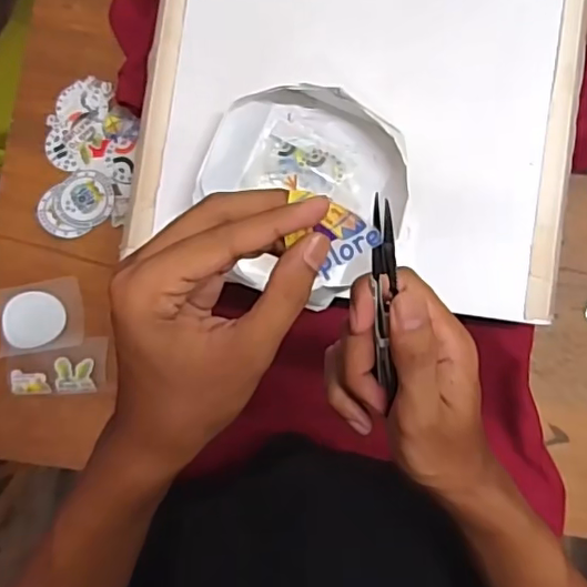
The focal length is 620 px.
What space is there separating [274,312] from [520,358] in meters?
0.46

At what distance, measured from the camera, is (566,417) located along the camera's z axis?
0.72 metres

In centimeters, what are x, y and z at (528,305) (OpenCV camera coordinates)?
(21.9, 1.0, 56.2)

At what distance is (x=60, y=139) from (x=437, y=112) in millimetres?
444

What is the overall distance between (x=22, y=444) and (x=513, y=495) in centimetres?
61.4

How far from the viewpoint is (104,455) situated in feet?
1.01

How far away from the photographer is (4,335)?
0.72 metres

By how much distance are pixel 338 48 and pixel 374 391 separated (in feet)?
1.21

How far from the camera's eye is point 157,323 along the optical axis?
0.27m

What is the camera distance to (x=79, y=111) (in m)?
0.74

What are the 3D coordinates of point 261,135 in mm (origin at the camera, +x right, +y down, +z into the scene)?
(-27, -144, 556)

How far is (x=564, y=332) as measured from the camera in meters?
0.72

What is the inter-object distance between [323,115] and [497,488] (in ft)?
1.19

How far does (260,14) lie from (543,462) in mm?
570

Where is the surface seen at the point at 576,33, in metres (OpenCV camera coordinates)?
(0.269, -0.246, 0.561)

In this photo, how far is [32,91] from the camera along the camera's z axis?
0.74 metres

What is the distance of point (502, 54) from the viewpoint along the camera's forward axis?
56.3 centimetres

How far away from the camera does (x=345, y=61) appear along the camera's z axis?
0.56 metres
